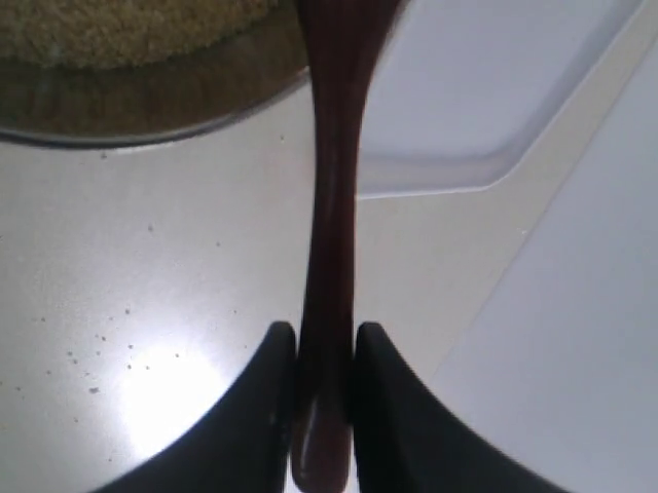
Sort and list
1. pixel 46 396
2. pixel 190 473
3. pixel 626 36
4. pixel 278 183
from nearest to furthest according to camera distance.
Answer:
1. pixel 190 473
2. pixel 278 183
3. pixel 46 396
4. pixel 626 36

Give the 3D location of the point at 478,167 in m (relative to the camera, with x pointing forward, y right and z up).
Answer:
(0.378, 0.113, 0.043)

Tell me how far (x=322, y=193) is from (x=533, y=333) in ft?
1.902

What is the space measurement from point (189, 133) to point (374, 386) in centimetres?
7.5

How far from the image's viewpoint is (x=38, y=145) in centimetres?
10.6

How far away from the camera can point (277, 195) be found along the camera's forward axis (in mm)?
271

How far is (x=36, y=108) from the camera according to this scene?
4.25 inches

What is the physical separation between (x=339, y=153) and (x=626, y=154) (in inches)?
16.71

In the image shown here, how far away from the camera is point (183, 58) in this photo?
13.3 cm

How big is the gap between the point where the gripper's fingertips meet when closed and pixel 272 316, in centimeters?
25.5

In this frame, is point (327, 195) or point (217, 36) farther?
point (217, 36)

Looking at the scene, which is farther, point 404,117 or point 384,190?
point 384,190

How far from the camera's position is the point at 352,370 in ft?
0.349

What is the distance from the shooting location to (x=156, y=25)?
0.406 ft

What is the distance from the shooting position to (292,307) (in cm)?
37.7

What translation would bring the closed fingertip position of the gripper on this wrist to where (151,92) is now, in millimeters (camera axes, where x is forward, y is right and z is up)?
(6, -43, 65)

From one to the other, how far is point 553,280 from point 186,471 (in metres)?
0.560

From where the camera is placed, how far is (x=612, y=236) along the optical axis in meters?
0.475

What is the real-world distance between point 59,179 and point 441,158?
234mm

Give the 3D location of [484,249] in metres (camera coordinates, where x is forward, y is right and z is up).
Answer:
(0.525, 0.163, -0.024)

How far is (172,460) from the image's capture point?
6.6 cm

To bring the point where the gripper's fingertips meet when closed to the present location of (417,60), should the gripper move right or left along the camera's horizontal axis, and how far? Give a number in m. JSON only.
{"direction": "right", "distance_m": 0.046}

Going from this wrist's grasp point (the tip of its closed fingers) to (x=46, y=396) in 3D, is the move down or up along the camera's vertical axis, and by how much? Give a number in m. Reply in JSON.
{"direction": "down", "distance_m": 0.064}

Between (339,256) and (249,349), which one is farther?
(249,349)

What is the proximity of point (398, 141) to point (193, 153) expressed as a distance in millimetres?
128

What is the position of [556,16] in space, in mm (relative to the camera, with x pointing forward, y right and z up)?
(293, 132, 120)

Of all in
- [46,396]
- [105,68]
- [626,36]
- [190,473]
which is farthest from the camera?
[626,36]
